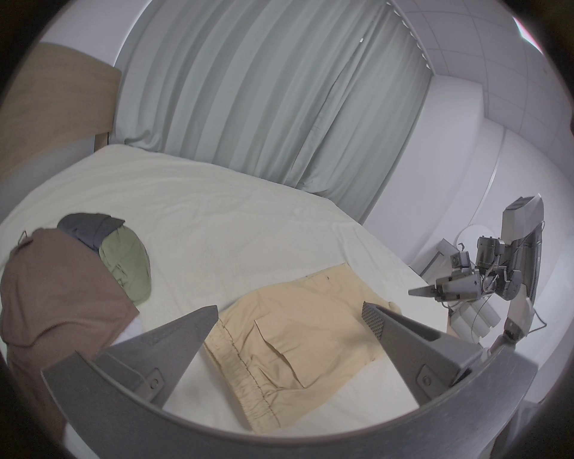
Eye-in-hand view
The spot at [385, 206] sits 1.87 m from the camera.
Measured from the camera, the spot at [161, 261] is 0.25 m away.
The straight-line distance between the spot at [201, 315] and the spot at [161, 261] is 0.26 m.
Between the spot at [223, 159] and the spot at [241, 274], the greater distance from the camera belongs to the spot at [223, 159].
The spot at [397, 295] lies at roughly 0.49 m from the camera.
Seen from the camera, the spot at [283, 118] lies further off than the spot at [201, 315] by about 0.93 m.
